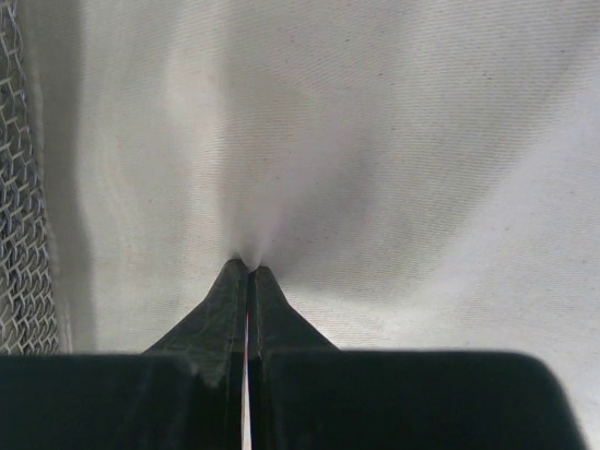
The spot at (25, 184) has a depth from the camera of 12.6 cm.
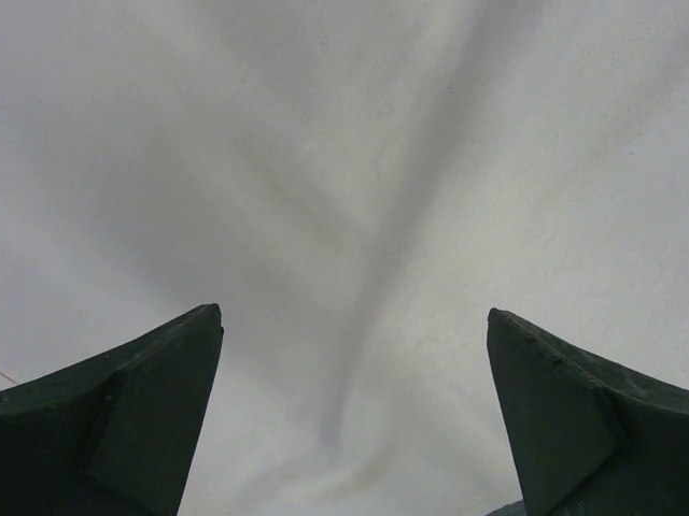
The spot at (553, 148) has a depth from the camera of 19.5 cm.
